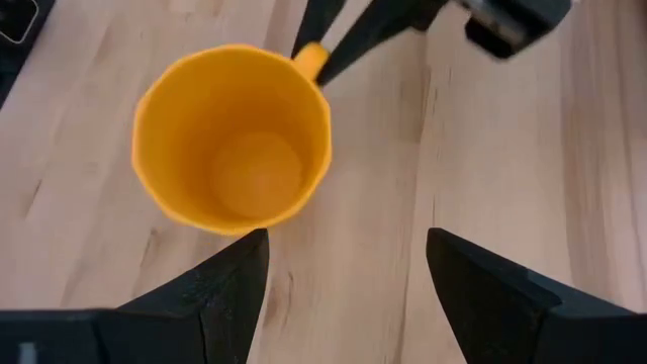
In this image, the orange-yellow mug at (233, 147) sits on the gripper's left.
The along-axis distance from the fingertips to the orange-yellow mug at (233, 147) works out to 13 cm.
